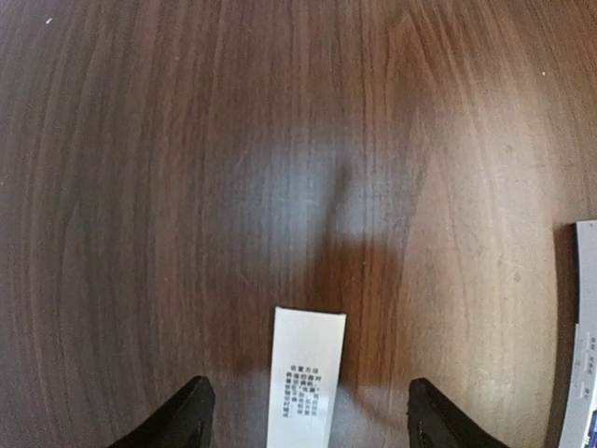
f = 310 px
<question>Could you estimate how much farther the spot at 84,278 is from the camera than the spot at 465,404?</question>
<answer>2.2 cm</answer>
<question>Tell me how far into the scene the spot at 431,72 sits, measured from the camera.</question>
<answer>12.8 cm</answer>
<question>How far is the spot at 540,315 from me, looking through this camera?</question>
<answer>11.8 cm</answer>
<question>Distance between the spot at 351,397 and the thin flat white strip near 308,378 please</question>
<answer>2.2 cm</answer>
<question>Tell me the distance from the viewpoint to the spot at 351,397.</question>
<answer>12.6 cm</answer>
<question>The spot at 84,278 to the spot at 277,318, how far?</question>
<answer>11.1 cm</answer>
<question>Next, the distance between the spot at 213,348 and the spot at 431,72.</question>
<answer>16.4 cm</answer>
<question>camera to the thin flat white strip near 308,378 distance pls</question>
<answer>12.5 cm</answer>
